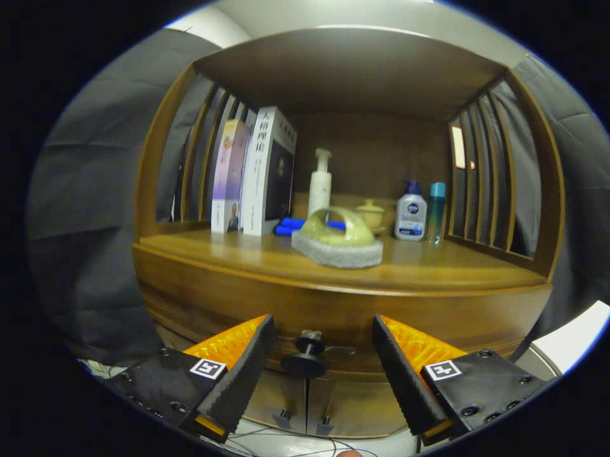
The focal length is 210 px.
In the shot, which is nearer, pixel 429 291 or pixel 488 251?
pixel 429 291

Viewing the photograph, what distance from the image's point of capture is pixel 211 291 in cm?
17.2

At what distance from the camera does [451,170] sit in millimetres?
406

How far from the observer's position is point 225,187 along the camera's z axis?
1.114 ft

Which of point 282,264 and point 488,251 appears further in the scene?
point 488,251

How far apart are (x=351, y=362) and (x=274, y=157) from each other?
369 millimetres

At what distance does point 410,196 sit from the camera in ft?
1.207

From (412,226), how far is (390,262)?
0.203 m

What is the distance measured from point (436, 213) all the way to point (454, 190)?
0.121 m

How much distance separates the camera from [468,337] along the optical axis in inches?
4.73

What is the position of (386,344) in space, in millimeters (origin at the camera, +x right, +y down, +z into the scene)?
(47, 81, 100)

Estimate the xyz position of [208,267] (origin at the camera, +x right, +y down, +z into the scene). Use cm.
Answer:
(-9.1, 4.0, 17.6)

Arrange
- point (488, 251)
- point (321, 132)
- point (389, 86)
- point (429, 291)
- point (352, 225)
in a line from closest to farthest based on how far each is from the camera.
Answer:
point (429, 291)
point (352, 225)
point (488, 251)
point (389, 86)
point (321, 132)

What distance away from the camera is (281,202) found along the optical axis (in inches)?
16.87

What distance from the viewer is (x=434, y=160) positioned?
0.427m

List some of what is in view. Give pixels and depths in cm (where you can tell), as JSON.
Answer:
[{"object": "dark round knob", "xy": [305, 357]}, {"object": "countertop", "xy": [427, 266], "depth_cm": 19.1}, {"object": "green-handled scrub brush", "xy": [338, 238], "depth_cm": 19.4}, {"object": "teal bottle", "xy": [436, 209], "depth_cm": 36.0}, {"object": "sanitizer bottle", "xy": [411, 214], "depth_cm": 36.7}, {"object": "small lidded pot", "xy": [371, 214], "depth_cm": 38.8}]

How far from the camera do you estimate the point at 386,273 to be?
6.75 inches

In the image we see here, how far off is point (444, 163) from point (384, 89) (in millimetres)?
260
